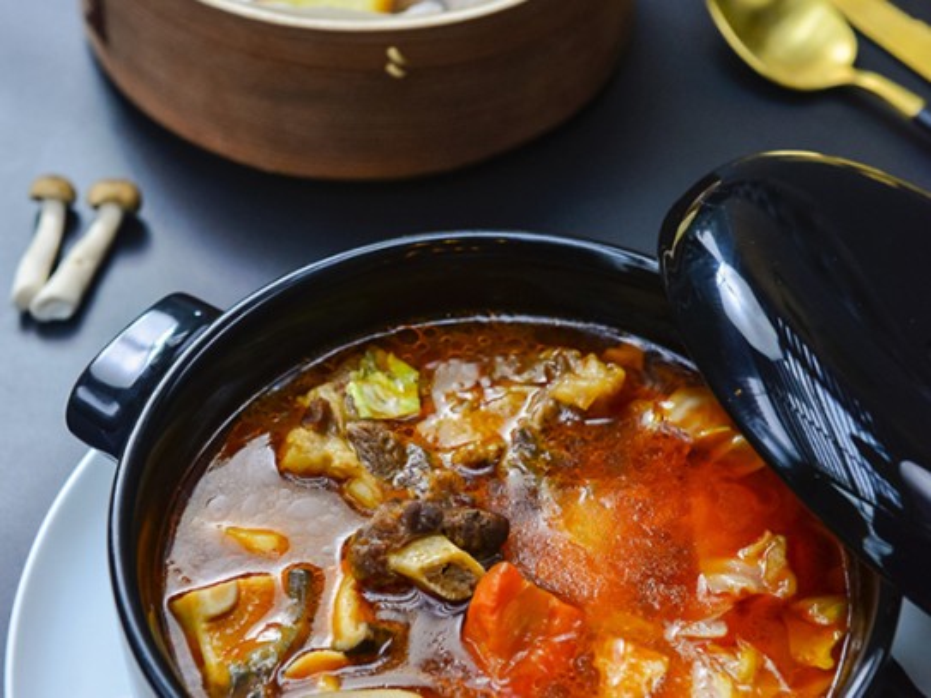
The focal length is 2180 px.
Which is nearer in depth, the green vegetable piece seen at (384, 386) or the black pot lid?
black pot lid
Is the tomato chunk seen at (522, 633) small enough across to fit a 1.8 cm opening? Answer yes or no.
No
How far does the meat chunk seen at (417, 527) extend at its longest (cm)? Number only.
4.4
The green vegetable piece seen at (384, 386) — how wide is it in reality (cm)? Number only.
2.2
